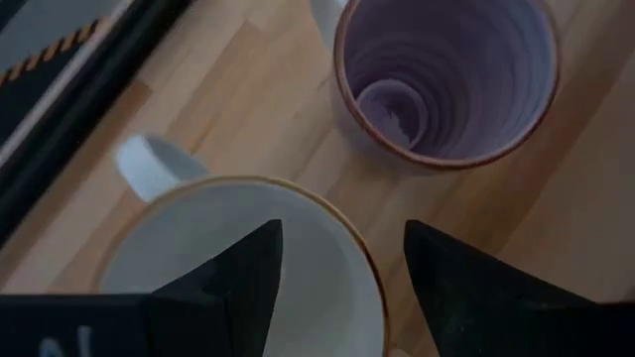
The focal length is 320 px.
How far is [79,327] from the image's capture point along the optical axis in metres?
0.034

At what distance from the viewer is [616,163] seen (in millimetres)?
220

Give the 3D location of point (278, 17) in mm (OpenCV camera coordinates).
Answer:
(-28, -113, 219)

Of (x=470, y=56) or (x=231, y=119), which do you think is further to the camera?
(x=231, y=119)

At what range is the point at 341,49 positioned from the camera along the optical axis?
0.119 meters

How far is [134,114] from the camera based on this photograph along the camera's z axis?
0.212m

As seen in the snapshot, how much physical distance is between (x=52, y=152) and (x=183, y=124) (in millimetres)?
80

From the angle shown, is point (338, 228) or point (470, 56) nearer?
point (338, 228)

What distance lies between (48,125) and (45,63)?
2.00 inches

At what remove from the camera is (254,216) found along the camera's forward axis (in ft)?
0.355

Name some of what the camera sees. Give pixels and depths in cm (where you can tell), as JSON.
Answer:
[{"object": "ribbed lavender mug", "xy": [447, 80], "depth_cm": 17.6}, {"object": "white mug", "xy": [316, 273]}]

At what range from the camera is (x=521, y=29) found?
0.128m

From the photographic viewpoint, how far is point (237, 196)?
104 millimetres

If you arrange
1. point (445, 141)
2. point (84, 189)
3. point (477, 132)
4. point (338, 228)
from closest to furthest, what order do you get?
1. point (338, 228)
2. point (477, 132)
3. point (445, 141)
4. point (84, 189)

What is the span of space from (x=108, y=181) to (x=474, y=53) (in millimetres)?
228

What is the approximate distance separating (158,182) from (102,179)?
0.134 m

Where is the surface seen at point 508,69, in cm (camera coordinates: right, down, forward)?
(8.1, -4.8, 13.7)

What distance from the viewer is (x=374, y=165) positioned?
0.215 m
